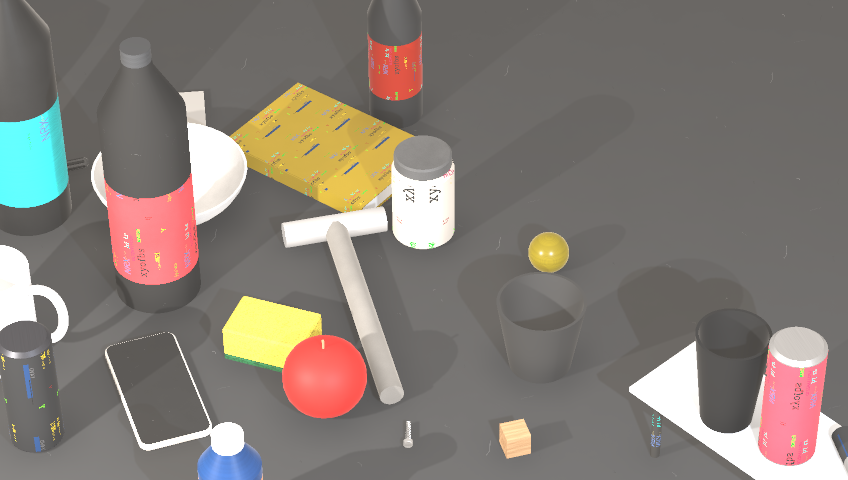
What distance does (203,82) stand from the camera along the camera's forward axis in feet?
9.712

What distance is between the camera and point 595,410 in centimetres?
255.2

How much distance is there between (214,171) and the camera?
2.818m

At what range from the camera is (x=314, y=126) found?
286.6cm

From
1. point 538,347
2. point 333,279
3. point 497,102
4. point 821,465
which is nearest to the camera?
point 821,465

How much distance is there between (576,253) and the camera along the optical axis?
8.957 feet

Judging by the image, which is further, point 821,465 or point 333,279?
point 333,279

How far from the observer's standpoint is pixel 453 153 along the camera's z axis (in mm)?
2859

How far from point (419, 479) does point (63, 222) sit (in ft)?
1.780

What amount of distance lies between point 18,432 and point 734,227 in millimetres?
798

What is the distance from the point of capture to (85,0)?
3.084 metres

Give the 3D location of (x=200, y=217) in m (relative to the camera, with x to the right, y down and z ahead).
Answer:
(-0.236, -0.024, 2.718)

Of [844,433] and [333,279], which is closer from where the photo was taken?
[844,433]

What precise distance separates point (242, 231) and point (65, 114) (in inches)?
11.59

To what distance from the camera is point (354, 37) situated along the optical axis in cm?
302.4

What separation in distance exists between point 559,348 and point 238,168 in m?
0.457

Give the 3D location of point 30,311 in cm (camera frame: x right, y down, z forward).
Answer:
(-39.3, 7.1, 256.9)
